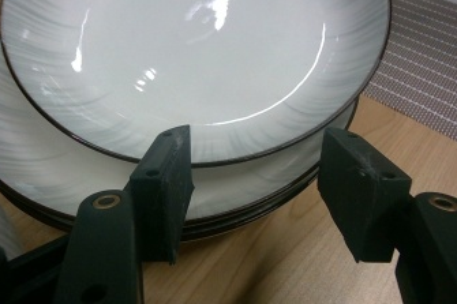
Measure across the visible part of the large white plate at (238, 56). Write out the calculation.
Physical size ≈ 16.3 cm
Opposite edges: (12, 70), (373, 70)
Size in the image = 373 - 12 = 361 px
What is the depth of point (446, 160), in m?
0.154
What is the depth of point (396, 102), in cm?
17.8
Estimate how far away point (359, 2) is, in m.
0.151
